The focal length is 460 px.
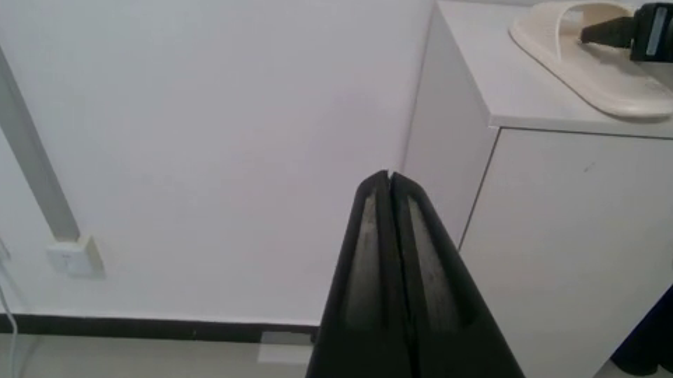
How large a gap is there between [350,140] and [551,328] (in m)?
0.350

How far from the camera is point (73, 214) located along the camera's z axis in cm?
74.7

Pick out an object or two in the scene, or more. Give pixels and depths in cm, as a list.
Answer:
- cabinet (578, 258): 40.6 cm

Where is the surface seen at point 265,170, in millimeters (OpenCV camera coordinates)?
(-106, -27, 686)

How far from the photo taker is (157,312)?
2.997ft

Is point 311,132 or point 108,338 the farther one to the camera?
point 108,338

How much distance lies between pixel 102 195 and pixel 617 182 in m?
0.692

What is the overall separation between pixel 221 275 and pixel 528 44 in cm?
64.4

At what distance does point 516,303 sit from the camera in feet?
1.466

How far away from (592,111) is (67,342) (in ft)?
3.420

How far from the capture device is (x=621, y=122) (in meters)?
0.317

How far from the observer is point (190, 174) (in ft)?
2.274

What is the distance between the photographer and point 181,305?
89.8 centimetres

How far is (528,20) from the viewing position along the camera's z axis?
16.93 inches

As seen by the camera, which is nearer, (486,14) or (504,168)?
(504,168)

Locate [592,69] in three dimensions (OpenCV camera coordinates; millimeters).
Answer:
(207, -97, 365)

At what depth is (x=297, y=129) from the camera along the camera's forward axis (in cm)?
64.1
